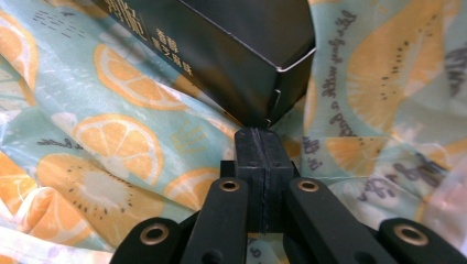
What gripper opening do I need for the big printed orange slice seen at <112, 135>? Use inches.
1 inch
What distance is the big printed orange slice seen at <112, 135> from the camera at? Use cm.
12 centimeters
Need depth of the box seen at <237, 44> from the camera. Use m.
0.09 meters
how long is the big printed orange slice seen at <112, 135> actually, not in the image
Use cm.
5 centimeters
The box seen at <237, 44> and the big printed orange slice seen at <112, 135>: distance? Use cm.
7 centimeters
